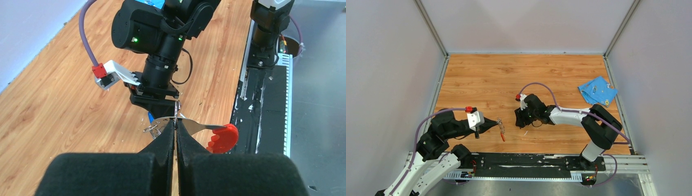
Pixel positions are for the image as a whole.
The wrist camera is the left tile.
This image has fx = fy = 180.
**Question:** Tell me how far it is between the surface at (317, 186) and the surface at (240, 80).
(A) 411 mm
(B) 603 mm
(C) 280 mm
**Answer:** (C) 280 mm

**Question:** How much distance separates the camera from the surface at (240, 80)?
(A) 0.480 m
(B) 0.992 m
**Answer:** (A) 0.480 m

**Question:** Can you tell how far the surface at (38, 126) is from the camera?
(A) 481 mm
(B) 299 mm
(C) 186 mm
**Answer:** (A) 481 mm

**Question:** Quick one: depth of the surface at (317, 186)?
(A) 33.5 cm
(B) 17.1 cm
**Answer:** (A) 33.5 cm

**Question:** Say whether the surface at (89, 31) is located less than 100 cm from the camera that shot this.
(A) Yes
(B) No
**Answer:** (A) Yes

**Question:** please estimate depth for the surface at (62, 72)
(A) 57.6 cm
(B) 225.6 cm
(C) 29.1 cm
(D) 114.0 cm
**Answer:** (A) 57.6 cm

